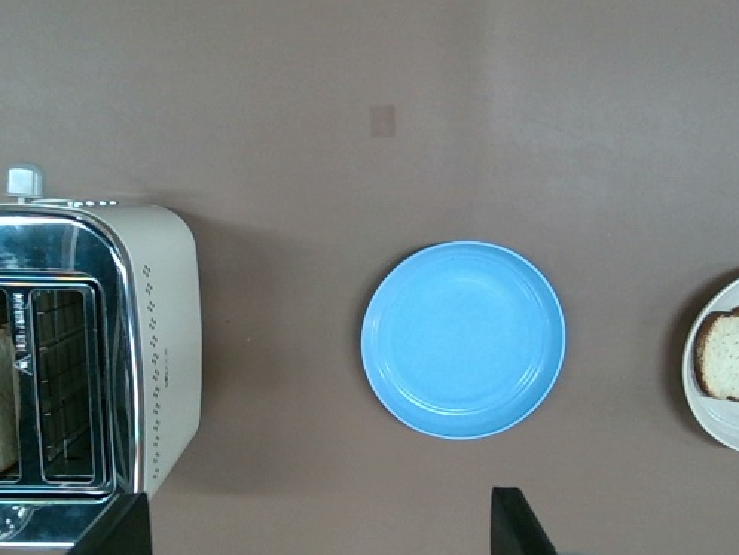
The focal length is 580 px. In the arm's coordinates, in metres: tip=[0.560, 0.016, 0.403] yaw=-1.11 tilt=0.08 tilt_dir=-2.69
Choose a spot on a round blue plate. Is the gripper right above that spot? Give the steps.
Round blue plate: at (461, 339)
Spot straight below the gripper: (351, 278)
Offset right in the picture ≈ 0.108 m
Offset up in the picture ≈ -0.064 m
Picture right, in the arm's axes = (cos(yaw), sin(yaw)) = (cos(-1.11), sin(-1.11)) = (0.445, -0.896)
Picture up, in the arm's axes = (-sin(yaw), cos(yaw)) = (0.896, 0.445)
Move = offset right × picture right + offset up × picture up = 0.108 × (0.445, -0.896) + (-0.064) × (0.896, 0.445) = (-0.009, -0.125) m
Goal = tip + move = (0.560, 0.016) + (-0.009, -0.125) = (0.551, -0.109) m
Length of the move = √((-0.009)² + (-0.125)²) = 0.125 m
Lined up (within 0.02 m)? 0.125 ≥ 0.02, so no
